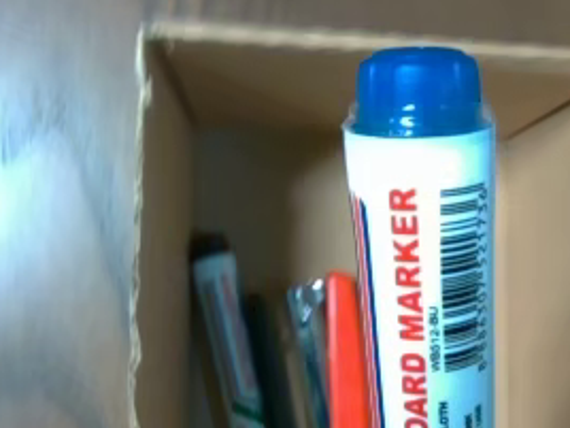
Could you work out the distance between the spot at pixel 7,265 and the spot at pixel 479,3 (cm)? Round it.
Roughly 22 centimeters in a straight line.
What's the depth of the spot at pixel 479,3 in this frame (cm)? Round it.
Close to 30 centimeters.
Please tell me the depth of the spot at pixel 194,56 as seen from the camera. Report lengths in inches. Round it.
I'd say 8 inches.
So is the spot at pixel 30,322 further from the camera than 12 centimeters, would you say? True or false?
True
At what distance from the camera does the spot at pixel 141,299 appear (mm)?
The depth is 187 millimeters.
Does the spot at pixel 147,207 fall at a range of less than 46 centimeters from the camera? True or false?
True
